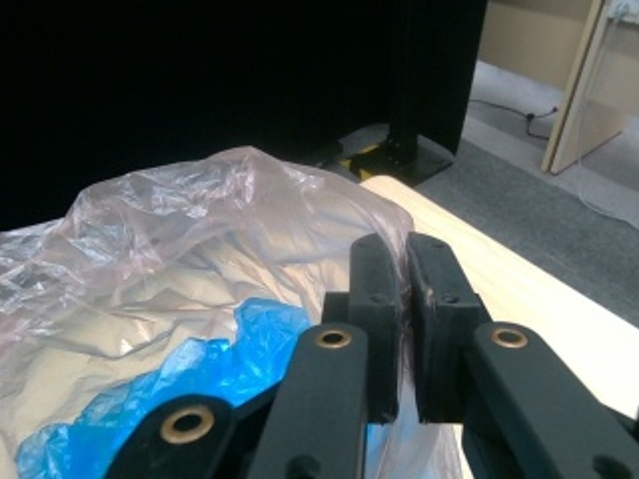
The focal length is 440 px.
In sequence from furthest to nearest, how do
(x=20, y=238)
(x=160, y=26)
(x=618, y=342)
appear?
(x=160, y=26) > (x=618, y=342) > (x=20, y=238)

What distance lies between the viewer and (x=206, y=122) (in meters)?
1.159

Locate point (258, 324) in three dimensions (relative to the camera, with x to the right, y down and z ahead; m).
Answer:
(-0.023, 0.033, 0.173)

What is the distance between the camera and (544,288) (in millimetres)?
459

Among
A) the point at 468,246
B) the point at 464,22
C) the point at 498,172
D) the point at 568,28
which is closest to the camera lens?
the point at 468,246

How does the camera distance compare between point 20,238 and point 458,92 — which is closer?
point 20,238

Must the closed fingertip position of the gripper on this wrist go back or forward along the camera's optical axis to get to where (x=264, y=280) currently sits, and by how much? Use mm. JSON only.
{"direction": "forward", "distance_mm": 65}

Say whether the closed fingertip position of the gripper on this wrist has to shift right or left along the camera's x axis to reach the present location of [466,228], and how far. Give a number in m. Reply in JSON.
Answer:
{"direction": "right", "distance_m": 0.170}

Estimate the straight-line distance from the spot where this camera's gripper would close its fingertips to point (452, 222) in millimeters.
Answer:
468

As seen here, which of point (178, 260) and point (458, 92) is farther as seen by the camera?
point (458, 92)

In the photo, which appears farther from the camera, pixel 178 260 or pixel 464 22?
pixel 464 22

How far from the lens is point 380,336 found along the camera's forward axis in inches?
3.02

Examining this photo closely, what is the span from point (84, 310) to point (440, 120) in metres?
1.494

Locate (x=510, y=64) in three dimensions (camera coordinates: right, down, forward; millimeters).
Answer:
(736, -675, 1611)

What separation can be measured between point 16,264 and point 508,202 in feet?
5.242

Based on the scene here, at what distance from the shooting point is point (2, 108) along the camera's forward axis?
2.867 ft

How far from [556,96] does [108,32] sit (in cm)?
203.7

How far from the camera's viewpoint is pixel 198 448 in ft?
0.163

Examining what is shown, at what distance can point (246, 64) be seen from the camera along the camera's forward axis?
1.142 meters

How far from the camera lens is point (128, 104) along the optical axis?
1.013 metres

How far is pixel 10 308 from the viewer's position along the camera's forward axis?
0.533 feet

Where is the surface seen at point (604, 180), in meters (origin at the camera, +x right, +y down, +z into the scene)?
(1.105, -0.229, 1.591)

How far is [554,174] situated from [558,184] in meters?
0.063

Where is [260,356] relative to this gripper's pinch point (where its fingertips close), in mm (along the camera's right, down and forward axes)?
(-40, 37, 52)

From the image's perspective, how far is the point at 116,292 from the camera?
0.175 meters

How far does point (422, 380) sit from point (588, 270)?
4.759 ft

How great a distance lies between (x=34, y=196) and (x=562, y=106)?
1626 millimetres
